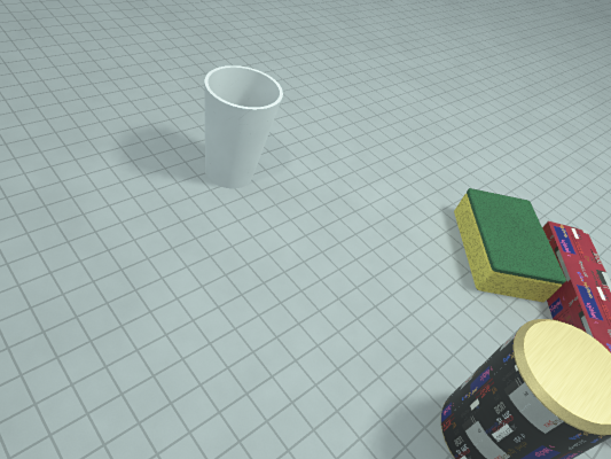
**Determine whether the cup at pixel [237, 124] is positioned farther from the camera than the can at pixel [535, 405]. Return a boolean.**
true

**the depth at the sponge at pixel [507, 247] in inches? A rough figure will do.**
19 inches

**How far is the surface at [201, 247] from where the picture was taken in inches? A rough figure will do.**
17 inches

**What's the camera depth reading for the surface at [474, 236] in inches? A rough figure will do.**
20 inches

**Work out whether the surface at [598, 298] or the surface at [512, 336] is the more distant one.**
the surface at [598, 298]

